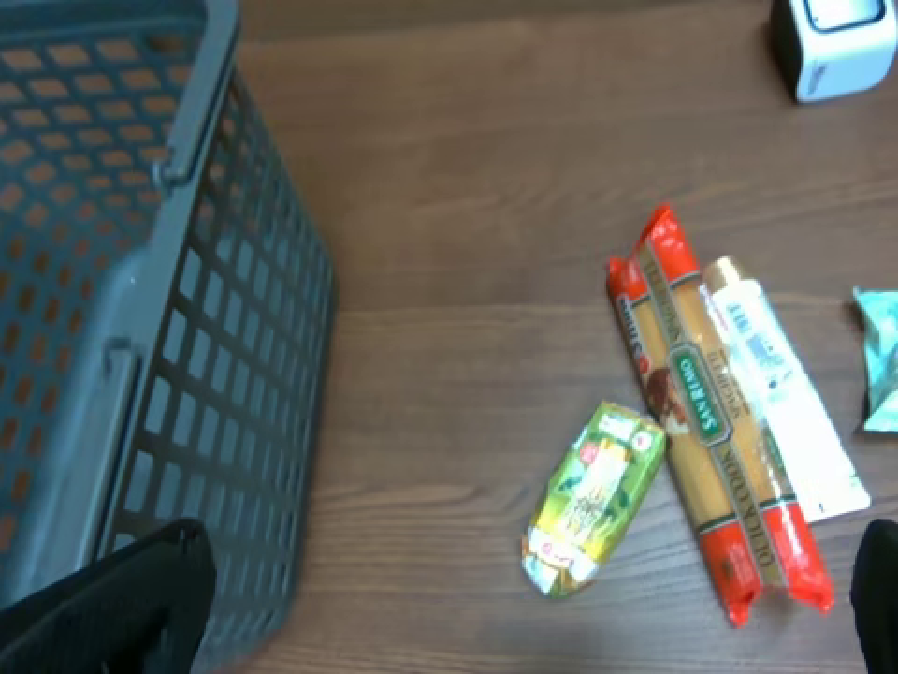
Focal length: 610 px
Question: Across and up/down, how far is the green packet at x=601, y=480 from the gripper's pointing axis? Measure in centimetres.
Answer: Right: 5.9 centimeters, down: 22.0 centimeters.

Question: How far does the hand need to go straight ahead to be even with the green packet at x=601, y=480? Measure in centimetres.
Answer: Around 28.8 centimeters.

